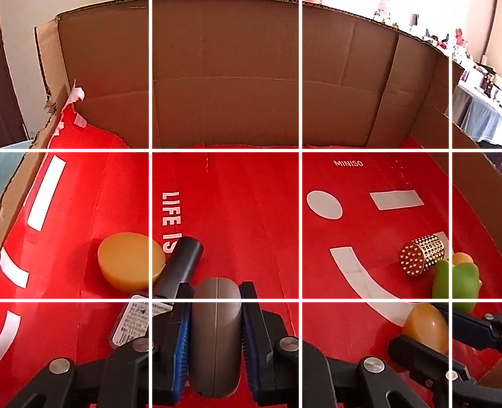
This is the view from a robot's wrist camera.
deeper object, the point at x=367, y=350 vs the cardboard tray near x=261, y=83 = the cardboard tray near x=261, y=83
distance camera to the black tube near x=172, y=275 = 13.7 centimeters
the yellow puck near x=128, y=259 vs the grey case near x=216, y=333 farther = the yellow puck
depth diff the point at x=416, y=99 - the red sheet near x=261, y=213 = 5.2 centimeters
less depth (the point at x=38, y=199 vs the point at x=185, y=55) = the point at x=38, y=199
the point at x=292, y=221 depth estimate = 19.6 centimeters
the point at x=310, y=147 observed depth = 26.9 centimeters
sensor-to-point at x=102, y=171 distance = 17.8 centimeters
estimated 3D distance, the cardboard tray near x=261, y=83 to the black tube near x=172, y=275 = 16.5 centimeters
